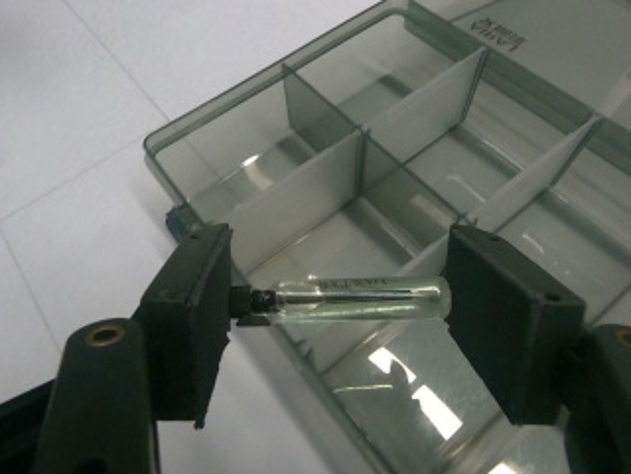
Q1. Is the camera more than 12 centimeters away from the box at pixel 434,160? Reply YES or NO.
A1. YES.

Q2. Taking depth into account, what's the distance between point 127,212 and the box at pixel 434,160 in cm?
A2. 14 centimeters.

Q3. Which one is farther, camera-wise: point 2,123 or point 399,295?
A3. Point 2,123.

